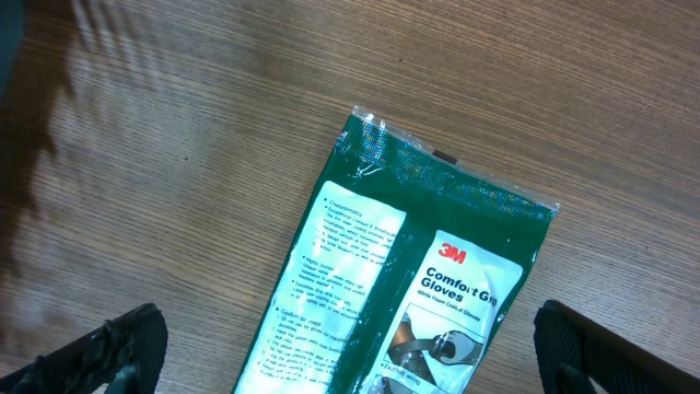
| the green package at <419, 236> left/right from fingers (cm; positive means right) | 4.1 |
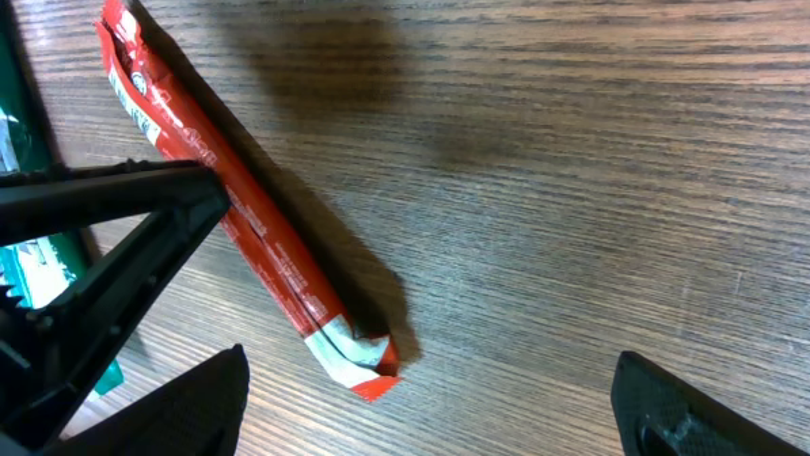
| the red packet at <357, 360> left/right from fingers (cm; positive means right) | -2.2 |
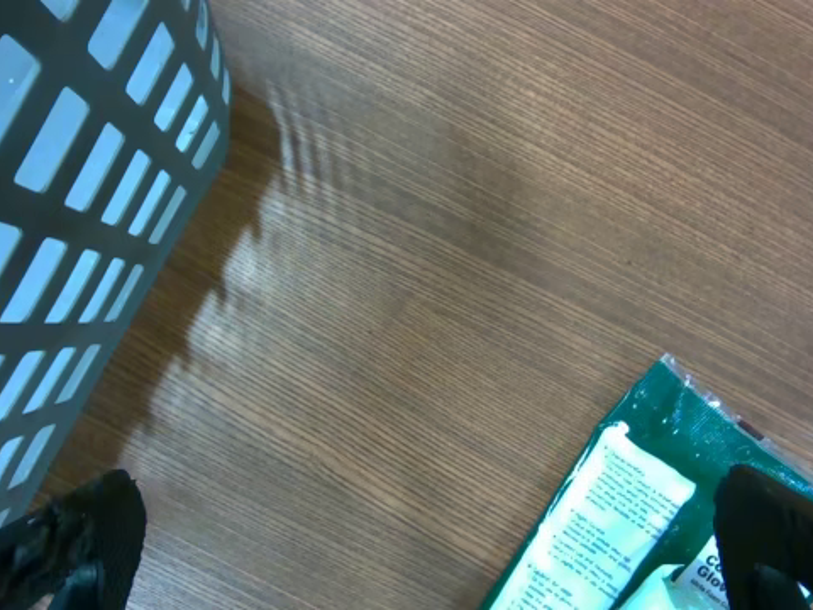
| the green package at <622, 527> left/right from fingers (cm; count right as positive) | 9.4 |
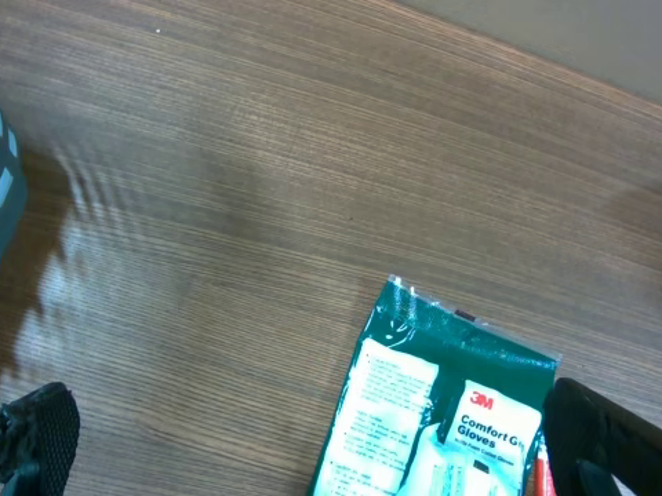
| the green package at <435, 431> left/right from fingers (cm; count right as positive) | 7.8 |
